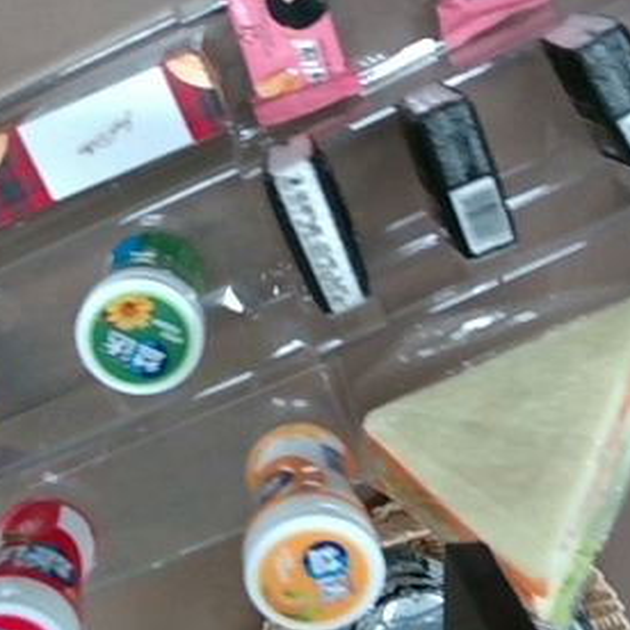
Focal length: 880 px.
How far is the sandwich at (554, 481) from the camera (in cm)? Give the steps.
Real size ≈ 9.6 cm
Edge pixels: (498, 355), (592, 566)
Size in pixels = √((592 - 498)² + (566 - 355)²) = 231 px
Depth = focal length · real size / size in pixels = 880 · 9.6 / 231 = 36.6 cm
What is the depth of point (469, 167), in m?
0.391
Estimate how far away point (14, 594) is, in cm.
35.6
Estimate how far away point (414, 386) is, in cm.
42.2
